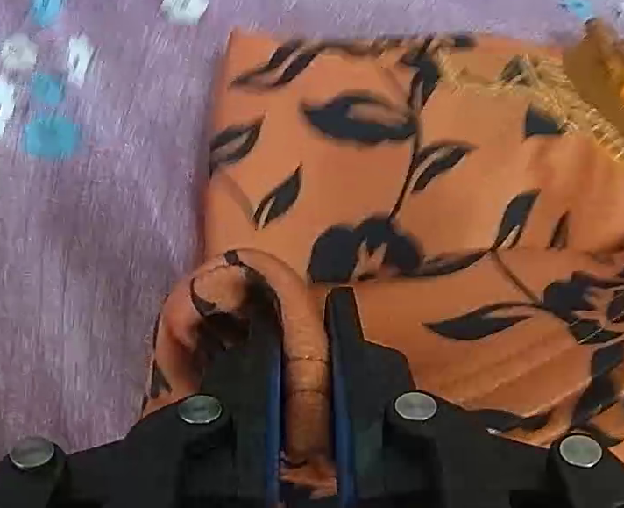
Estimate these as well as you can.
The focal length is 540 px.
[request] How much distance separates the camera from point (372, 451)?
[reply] about 0.076 metres
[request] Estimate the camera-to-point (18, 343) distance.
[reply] about 0.164 metres
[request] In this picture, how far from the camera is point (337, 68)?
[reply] about 0.191 metres
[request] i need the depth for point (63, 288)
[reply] about 0.175 metres
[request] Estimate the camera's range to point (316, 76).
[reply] about 0.190 metres
